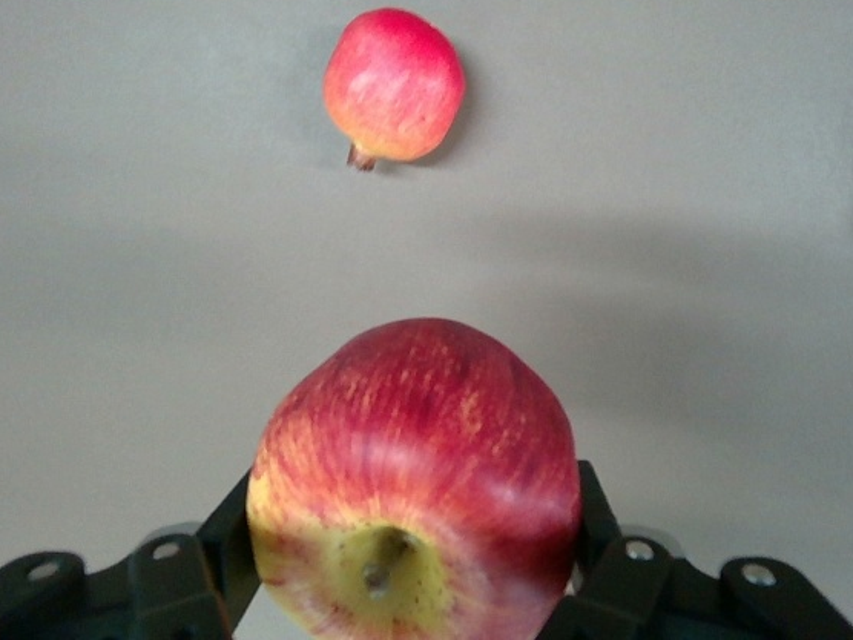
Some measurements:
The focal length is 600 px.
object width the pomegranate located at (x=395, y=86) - 7.5cm
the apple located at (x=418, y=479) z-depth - 10.9cm
